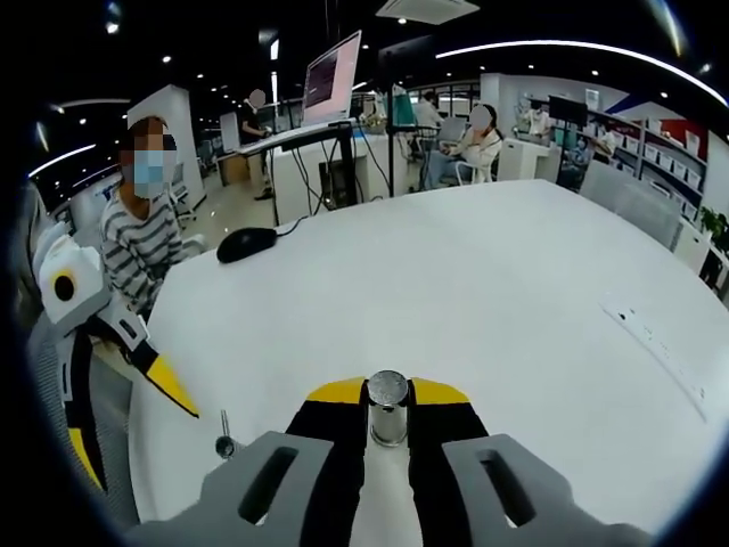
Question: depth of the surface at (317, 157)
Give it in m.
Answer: 1.679 m

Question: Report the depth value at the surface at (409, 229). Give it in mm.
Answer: 384 mm

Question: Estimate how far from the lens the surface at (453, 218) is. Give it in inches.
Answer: 16.4 in

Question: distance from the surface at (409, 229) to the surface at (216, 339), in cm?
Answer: 31.8 cm

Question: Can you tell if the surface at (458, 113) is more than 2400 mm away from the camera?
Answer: Yes

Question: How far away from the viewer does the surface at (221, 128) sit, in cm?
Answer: 367.5 cm

